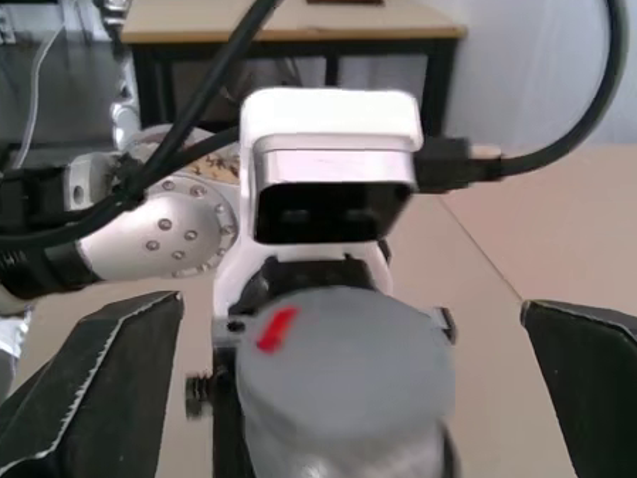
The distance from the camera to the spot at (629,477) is 7.4 cm.
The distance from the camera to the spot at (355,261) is 18.5 cm.
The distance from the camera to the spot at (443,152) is 16.3 cm.
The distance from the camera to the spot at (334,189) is 14.5 cm.
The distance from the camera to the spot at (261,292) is 18.9 cm.
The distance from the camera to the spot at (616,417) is 7.6 cm.
